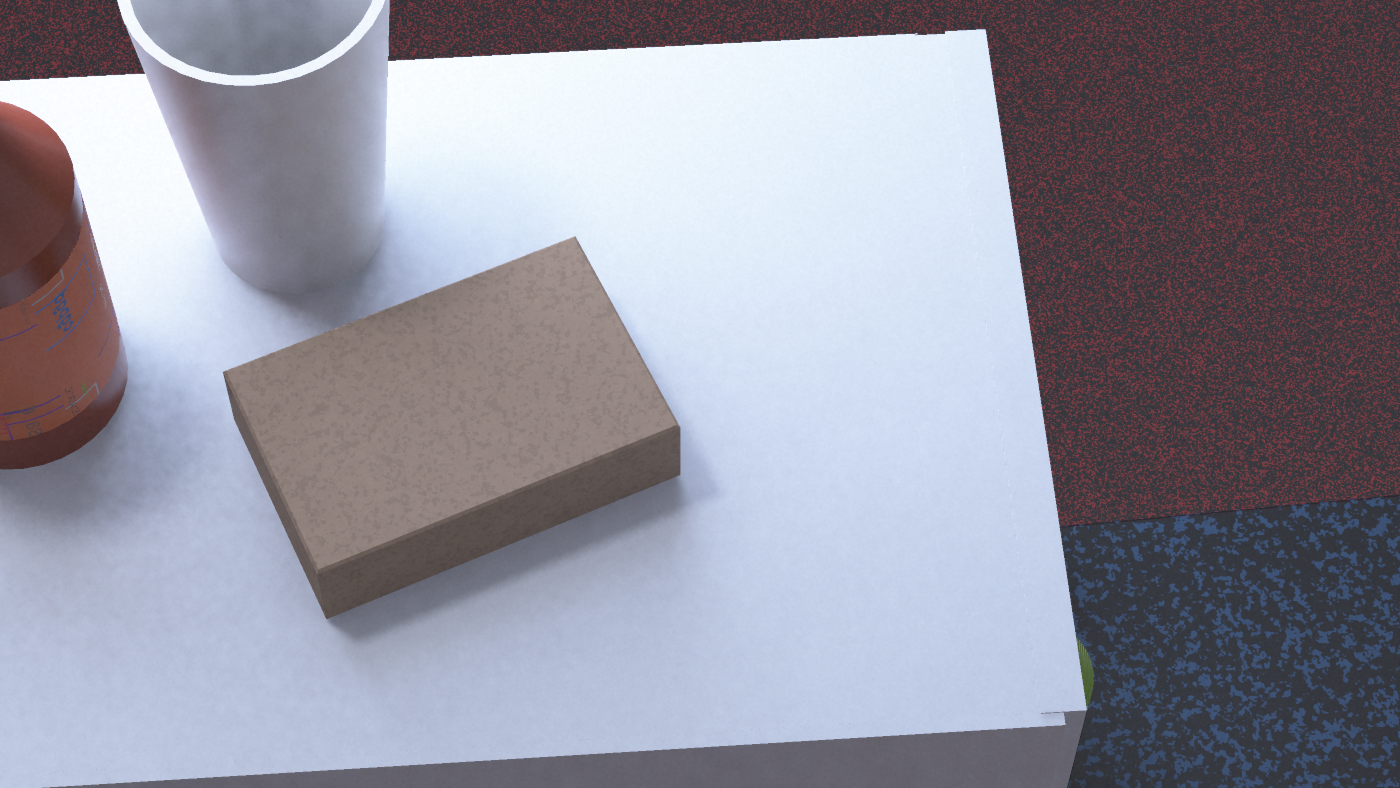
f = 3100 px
Judging from the image, how far is the box @ x=453, y=425 from the cup @ x=276, y=133 (centimeters)? 8.7 cm
narrower than 4 cm, the box @ x=453, y=425? (yes/no) no
Please report the distance between the lens and the cup @ x=276, y=133. Give it in centimeters. 77.1 cm
The box @ x=453, y=425 length (centimeters)? 10.2 cm
